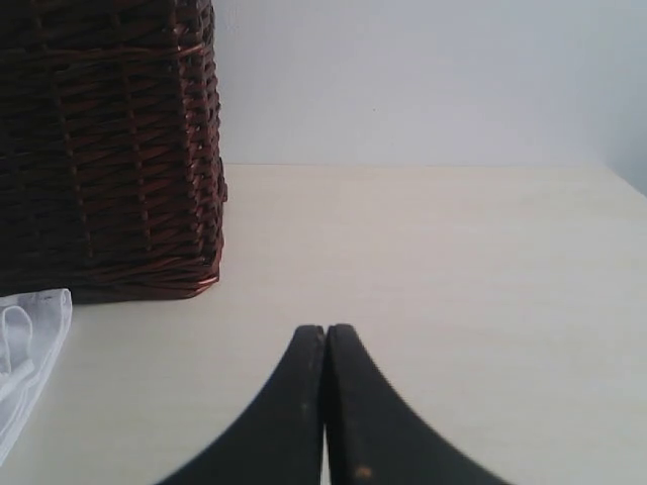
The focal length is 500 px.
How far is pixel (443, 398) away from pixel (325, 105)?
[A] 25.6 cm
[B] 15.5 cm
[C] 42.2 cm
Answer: [C] 42.2 cm
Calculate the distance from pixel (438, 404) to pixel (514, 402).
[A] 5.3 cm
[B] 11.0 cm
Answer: [A] 5.3 cm
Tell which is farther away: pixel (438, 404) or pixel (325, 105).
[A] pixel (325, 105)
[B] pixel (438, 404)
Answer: [A] pixel (325, 105)
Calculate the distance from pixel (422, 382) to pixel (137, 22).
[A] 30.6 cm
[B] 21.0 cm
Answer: [A] 30.6 cm
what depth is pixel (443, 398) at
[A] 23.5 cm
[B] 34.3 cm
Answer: [B] 34.3 cm
